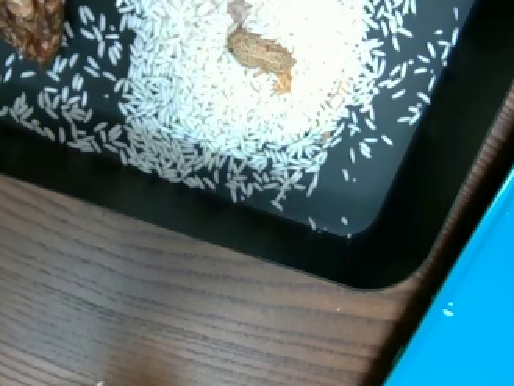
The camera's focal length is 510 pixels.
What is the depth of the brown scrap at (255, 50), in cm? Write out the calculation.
True span ≈ 3.0 cm
Edges: (233, 33), (291, 78)
Apparent span = √((291 - 233)² + (78 - 33)²) = 73 px
Depth = focal length · true span / apparent span = 510 · 3.0 / 73 = 21.0 cm
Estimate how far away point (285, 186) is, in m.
0.232
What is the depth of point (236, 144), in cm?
22.5
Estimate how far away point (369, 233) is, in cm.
23.9
